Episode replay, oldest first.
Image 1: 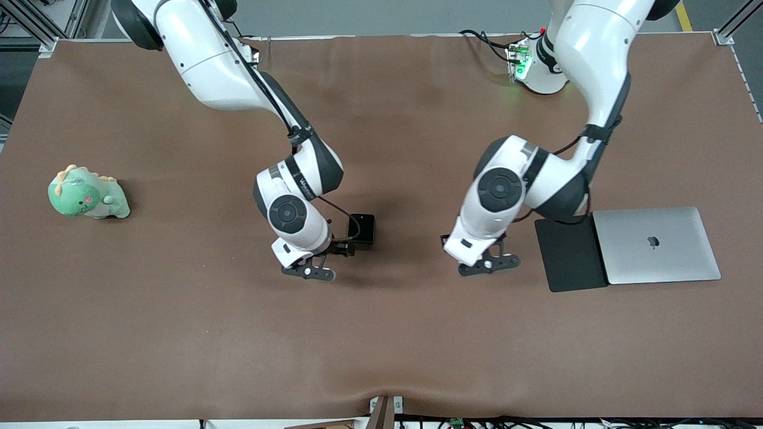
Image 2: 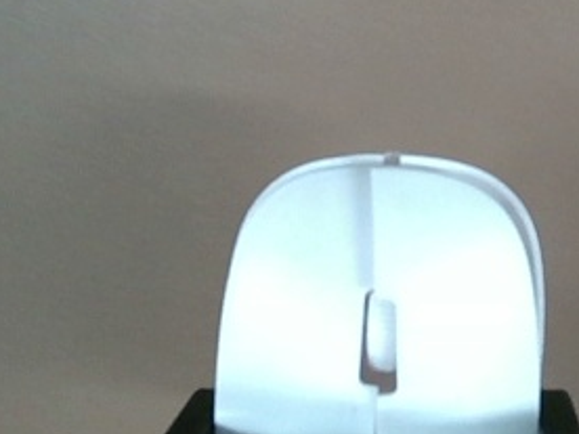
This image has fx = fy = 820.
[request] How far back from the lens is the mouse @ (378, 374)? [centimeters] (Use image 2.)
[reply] Approximately 14.3 cm.
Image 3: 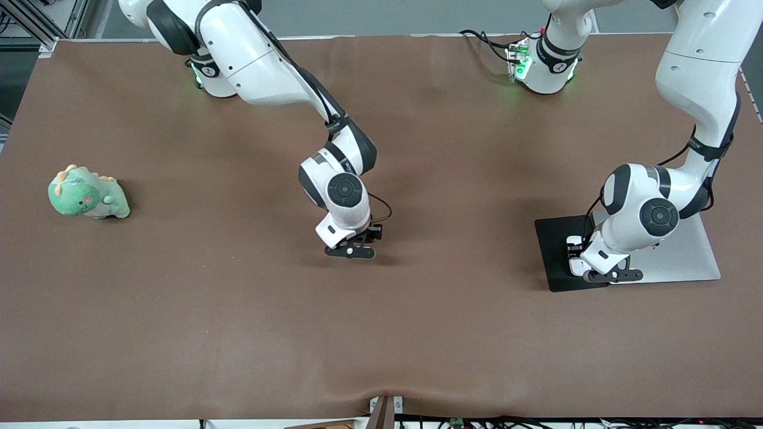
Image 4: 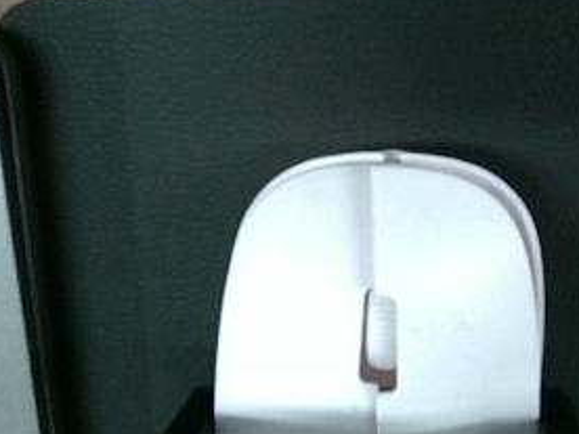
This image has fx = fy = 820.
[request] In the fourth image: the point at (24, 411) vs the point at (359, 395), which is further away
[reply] The point at (24, 411).
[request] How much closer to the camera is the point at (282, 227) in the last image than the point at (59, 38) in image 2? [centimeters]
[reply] 16.4 cm.
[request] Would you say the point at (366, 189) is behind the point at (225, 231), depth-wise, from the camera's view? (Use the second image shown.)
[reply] No.
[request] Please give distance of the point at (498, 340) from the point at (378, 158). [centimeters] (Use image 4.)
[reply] Approximately 3.9 cm.
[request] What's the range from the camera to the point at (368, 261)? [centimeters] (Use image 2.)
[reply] Approximately 14.1 cm.
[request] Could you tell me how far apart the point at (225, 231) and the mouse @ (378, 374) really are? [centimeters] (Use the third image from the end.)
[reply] Approximately 17.4 cm.
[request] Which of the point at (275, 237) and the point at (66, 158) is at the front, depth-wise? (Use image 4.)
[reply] The point at (275, 237).
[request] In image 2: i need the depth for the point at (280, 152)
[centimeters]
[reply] Approximately 30.0 cm.
